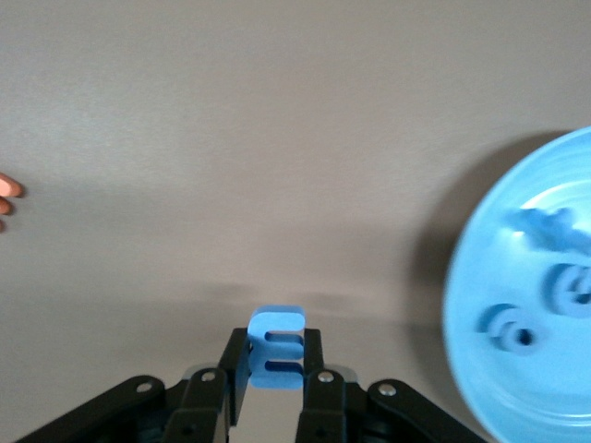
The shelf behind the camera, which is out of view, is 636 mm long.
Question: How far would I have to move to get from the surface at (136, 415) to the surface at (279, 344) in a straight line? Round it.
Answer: roughly 6 centimeters

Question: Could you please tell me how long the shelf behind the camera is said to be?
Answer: 636 mm

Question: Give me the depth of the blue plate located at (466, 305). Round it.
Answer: roughly 21 centimeters

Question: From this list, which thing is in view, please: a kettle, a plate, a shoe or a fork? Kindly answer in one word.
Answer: Plate

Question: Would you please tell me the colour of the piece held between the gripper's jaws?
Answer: The piece held between the jaws is blue.

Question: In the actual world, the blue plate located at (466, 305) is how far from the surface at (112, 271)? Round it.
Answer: roughly 20 centimeters

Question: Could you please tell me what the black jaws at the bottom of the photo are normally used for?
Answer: They are normally used for gripping and holding objects.

